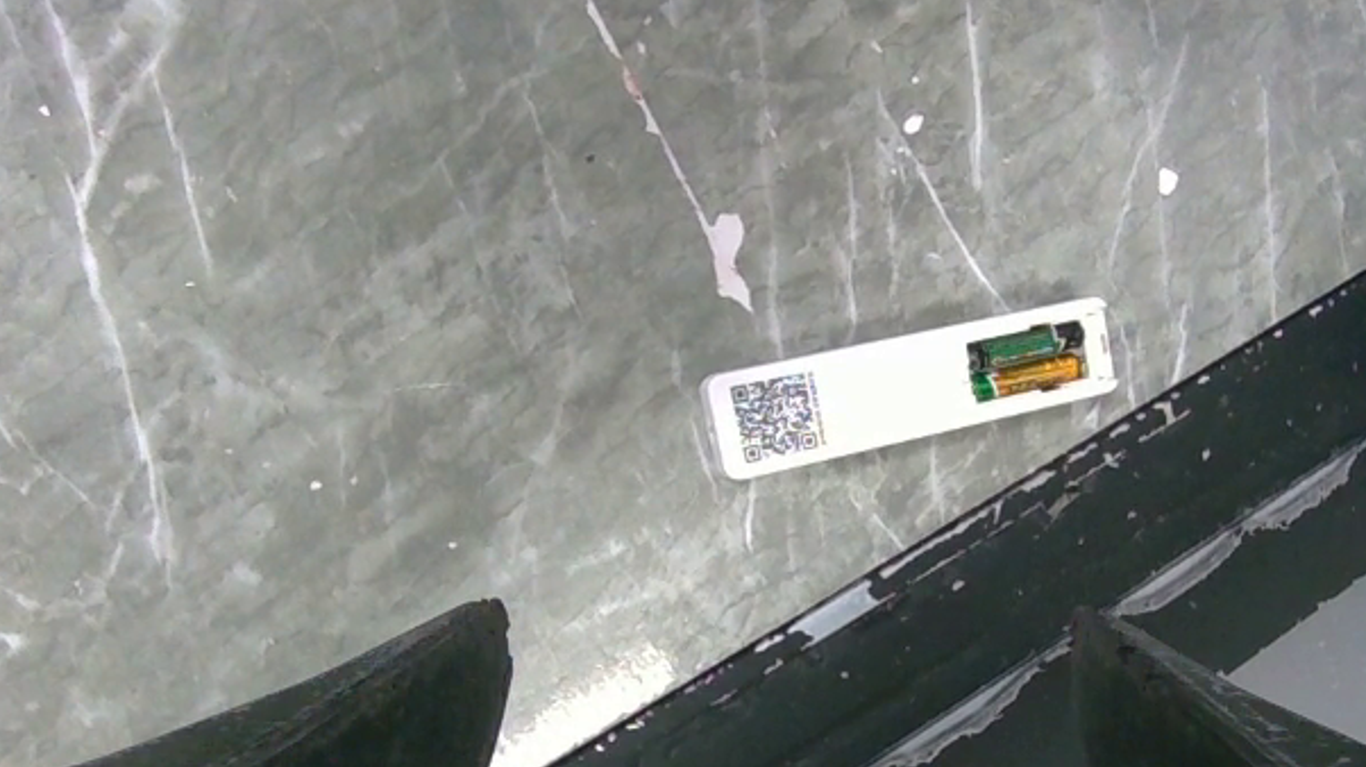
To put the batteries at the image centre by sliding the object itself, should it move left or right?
left
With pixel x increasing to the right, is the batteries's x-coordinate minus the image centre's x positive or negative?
positive
